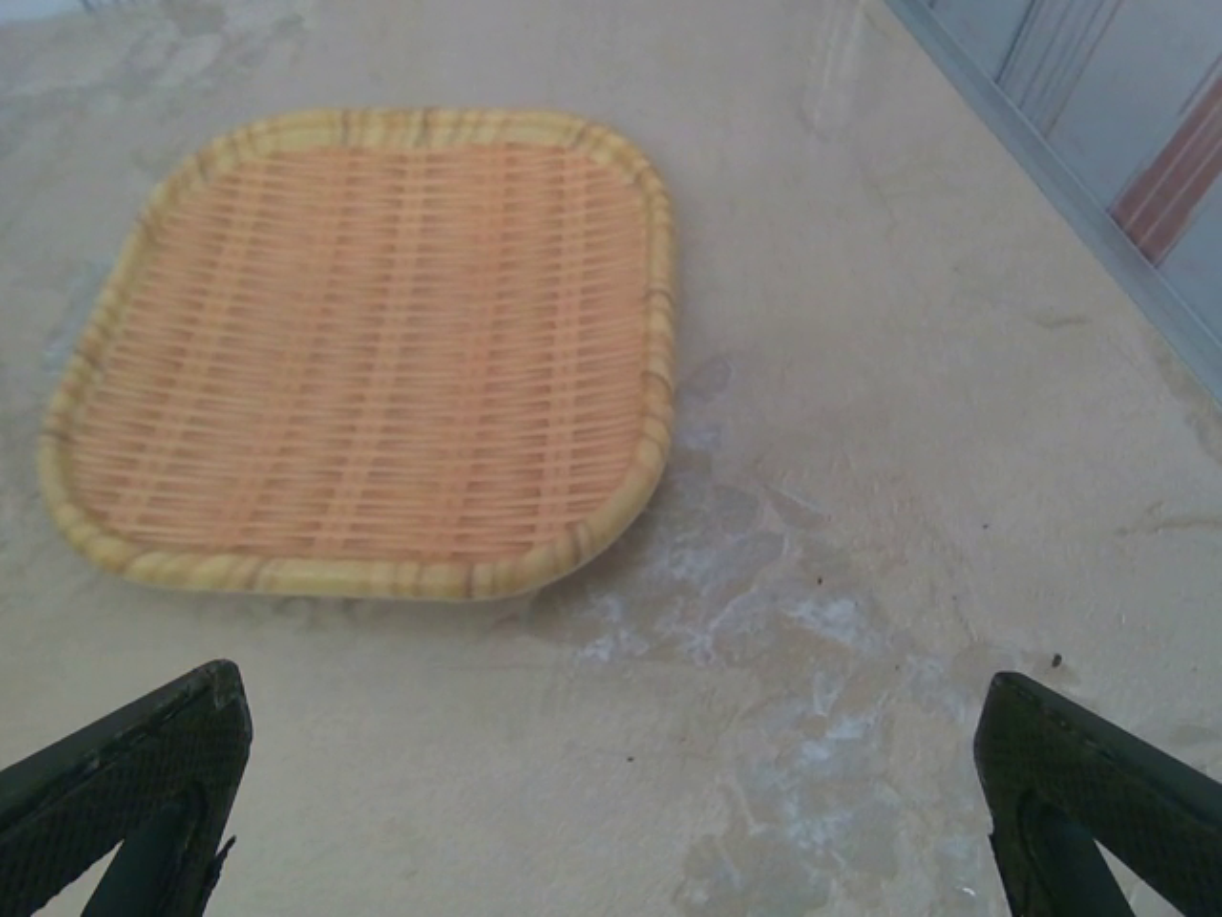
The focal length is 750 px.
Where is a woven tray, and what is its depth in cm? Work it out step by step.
Position in the image: (371, 362)
Edge pixels: (79, 345), (671, 360)
Size in pixels = √((671 − 79)² + (360 − 345)²) = 592 px
Actual size ≈ 19.6 cm
Depth = focal length × actual size / size in pixels = 750 × 19.6 / 592 = 24.8 cm
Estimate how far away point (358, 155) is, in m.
0.298
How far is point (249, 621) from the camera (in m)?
0.226
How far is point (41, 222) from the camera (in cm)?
31.2
